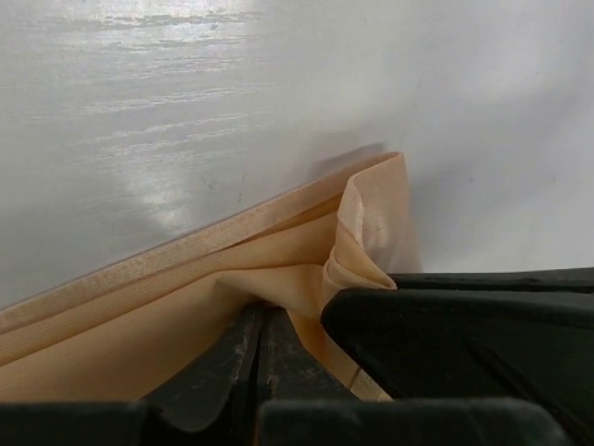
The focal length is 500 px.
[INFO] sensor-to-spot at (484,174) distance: 19.8 cm
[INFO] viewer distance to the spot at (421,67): 15.8 cm
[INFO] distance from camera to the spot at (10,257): 10.6 cm
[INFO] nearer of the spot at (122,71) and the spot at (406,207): The spot at (122,71)
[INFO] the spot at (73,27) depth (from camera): 10.0 cm
